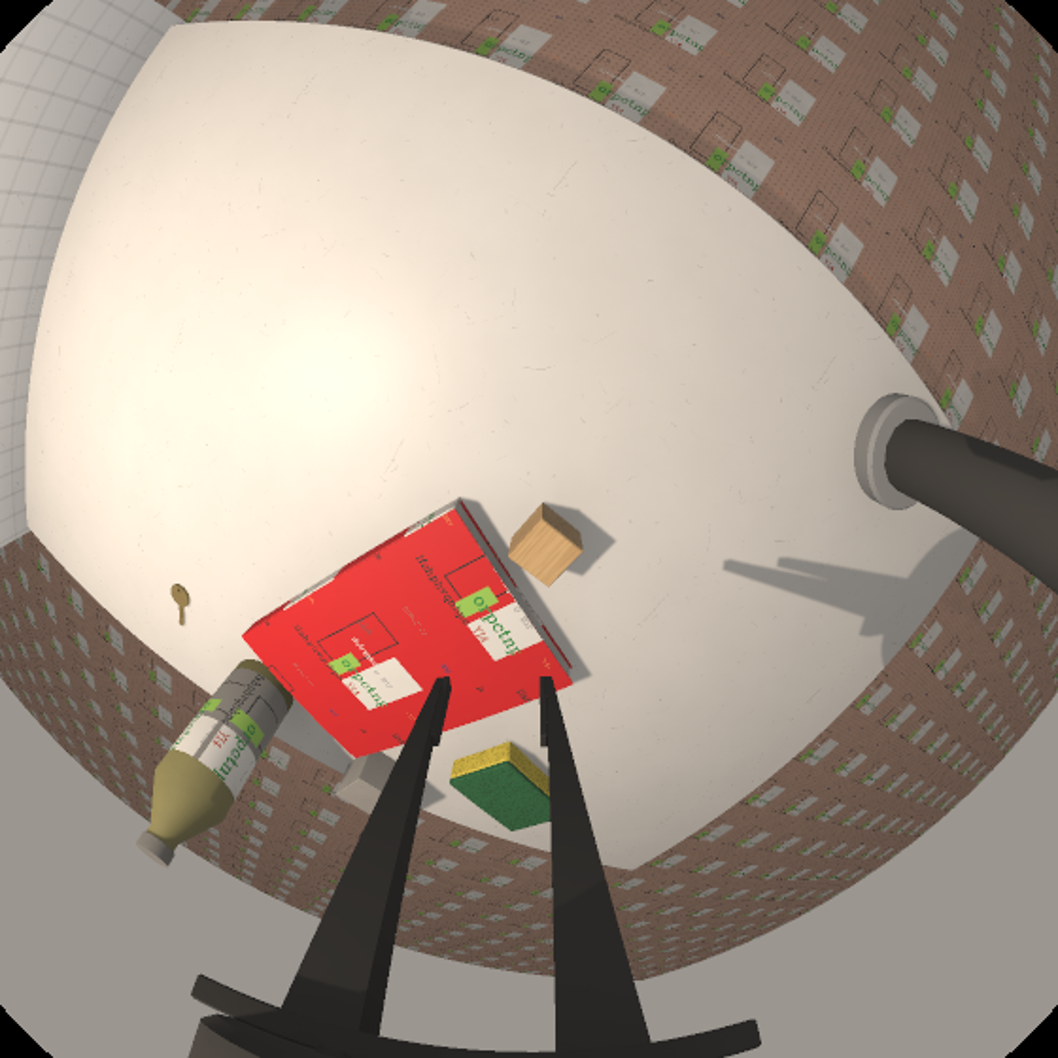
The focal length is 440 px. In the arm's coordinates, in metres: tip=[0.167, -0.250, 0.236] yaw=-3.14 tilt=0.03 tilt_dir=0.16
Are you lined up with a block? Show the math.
Block: at (545, 545)
Going straight down, the gripper lands at: (522, 506)
Gap right in the picture ≈ 0.014 m
Gap up in the picture ≈ -0.013 m
Picture right, in the arm's axes = (cos(yaw), sin(yaw)) = (cos(-3.14), sin(-3.14)) = (-1.000, -0.002)
Picture up, in the arm's axes = (-sin(yaw), cos(yaw)) = (0.002, -1.000)
Move = gap right × picture right + gap up × picture up = 0.014 × (-1.000, -0.002) + (-0.013) × (0.002, -1.000) = (-0.014, 0.013) m
Goal = tip + move = (0.167, -0.250) + (-0.014, 0.013) = (0.153, -0.237) m
Distance to move = √((-0.014)² + 0.013²) = 0.019 m
Lined up (within 0.02 m)? 0.019 < 0.02, so yes
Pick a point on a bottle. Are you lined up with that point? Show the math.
Bottle: at (214, 758)
Going straight down, the gripper lands at: (522, 506)
Gap right in the picture ≈ -0.243 m
Gap up in the picture ≈ -0.159 m
Picture right, in the arm's axes = (cos(yaw), sin(yaw)) = (cos(-3.14), sin(-3.14)) = (-1.000, -0.002)
Picture up, in the arm's axes = (-sin(yaw), cos(yaw)) = (0.002, -1.000)
Move = gap right × picture right + gap up × picture up = -0.243 × (-1.000, -0.002) + (-0.159) × (0.002, -1.000) = (0.243, 0.159) m
Goal = tip + move = (0.167, -0.250) + (0.243, 0.159) = (0.410, -0.091) m
Distance to move = √(0.243² + 0.159²) = 0.290 m
Lined up (within 0.02 m)? 0.290 ≥ 0.02, so no
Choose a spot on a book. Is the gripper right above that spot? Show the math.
Book: at (410, 635)
Going straight down, the gripper lands at: (522, 506)
Gap right in the picture ≈ -0.084 m
Gap up in the picture ≈ -0.090 m
Picture right, in the arm's axes = (cos(yaw), sin(yaw)) = (cos(-3.14), sin(-3.14)) = (-1.000, -0.002)
Picture up, in the arm's axes = (-sin(yaw), cos(yaw)) = (0.002, -1.000)
Move = gap right × picture right + gap up × picture up = -0.084 × (-1.000, -0.002) + (-0.090) × (0.002, -1.000) = (0.084, 0.090) m
Goal = tip + move = (0.167, -0.250) + (0.084, 0.090) = (0.251, -0.160) m
Distance to move = √(0.084² + 0.090²) = 0.123 m
Lined up (within 0.02 m)? 0.123 ≥ 0.02, so no
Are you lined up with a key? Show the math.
Key: at (180, 599)
Going straight down, the gripper lands at: (522, 506)
Gap right in the picture ≈ -0.340 m
Gap up in the picture ≈ -0.083 m
Picture right, in the arm's axes = (cos(yaw), sin(yaw)) = (cos(-3.14), sin(-3.14)) = (-1.000, -0.002)
Picture up, in the arm's axes = (-sin(yaw), cos(yaw)) = (0.002, -1.000)
Move = gap right × picture right + gap up × picture up = -0.340 × (-1.000, -0.002) + (-0.083) × (0.002, -1.000) = (0.340, 0.084) m
Goal = tip + move = (0.167, -0.250) + (0.340, 0.084) = (0.507, -0.166) m
Distance to move = √(0.340² + 0.084²) = 0.350 m
Lined up (within 0.02 m)? 0.350 ≥ 0.02, so no
